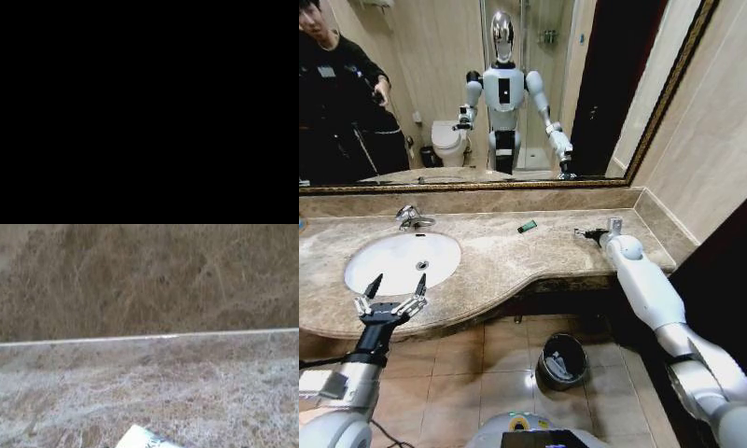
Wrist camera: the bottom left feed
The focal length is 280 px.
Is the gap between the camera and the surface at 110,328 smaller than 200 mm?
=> No.
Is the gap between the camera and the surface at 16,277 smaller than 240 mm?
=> No.
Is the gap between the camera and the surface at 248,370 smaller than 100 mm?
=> No.
